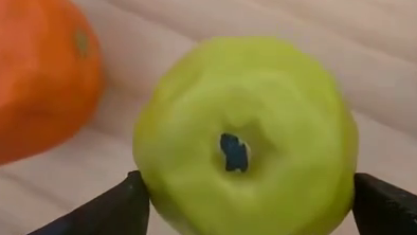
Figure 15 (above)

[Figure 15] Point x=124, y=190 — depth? It's 89 mm away.
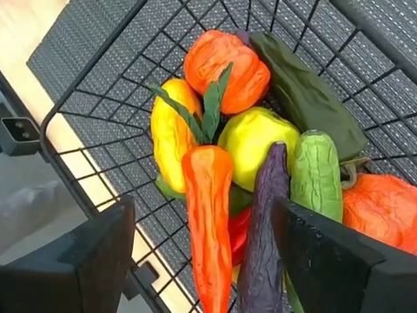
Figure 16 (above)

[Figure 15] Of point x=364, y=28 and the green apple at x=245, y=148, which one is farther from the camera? I'd go with point x=364, y=28.
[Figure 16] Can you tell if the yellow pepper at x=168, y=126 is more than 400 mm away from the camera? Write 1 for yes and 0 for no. 0
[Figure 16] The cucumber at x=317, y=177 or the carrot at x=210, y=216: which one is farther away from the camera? The farther one is the carrot.
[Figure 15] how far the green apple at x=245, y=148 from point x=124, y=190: Around 33 mm.
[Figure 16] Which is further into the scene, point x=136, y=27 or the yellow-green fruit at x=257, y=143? Point x=136, y=27 is the more distant one.
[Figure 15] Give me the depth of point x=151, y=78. That's 156 mm.
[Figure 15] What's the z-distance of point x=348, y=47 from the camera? It's about 143 mm away.
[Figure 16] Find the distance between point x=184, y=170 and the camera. Depth: 226 mm.
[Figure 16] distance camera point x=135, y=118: Close to 334 mm.
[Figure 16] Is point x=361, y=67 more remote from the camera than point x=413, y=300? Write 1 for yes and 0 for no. 1
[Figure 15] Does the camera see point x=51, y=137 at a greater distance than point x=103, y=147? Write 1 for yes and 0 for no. 0
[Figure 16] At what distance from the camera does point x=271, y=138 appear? Depth: 228 mm.
